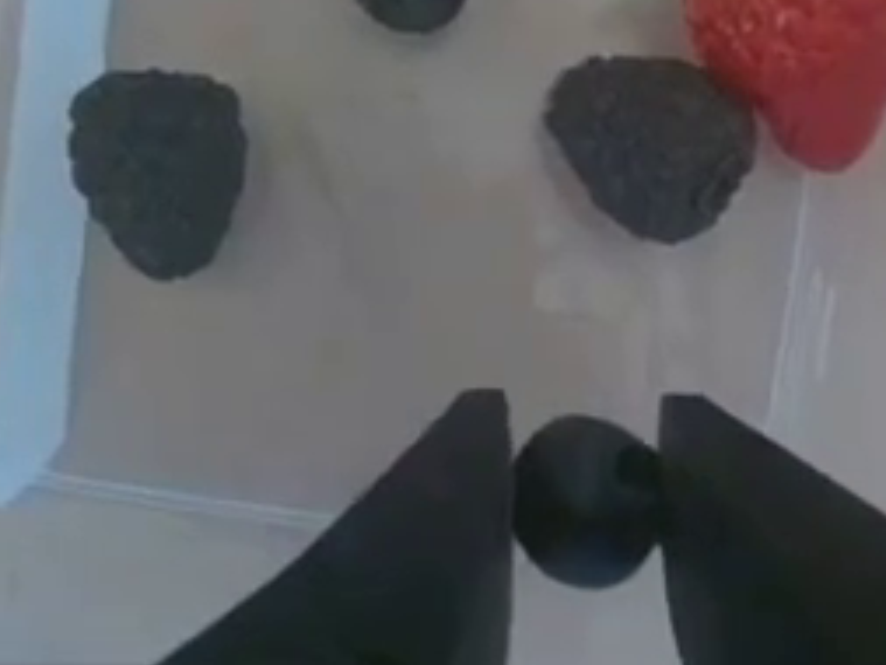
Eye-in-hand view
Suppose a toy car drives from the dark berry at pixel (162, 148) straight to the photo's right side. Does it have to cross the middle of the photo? yes
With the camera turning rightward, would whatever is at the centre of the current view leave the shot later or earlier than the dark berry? later
